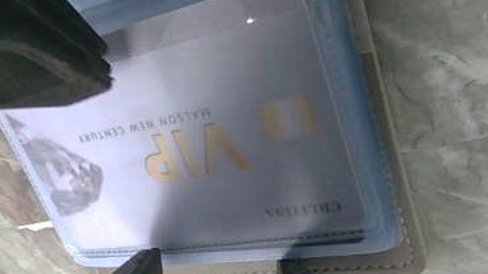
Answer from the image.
To fit around the silver-grey VIP card at pixel x=195, y=161, the fingers should spread 55 mm.
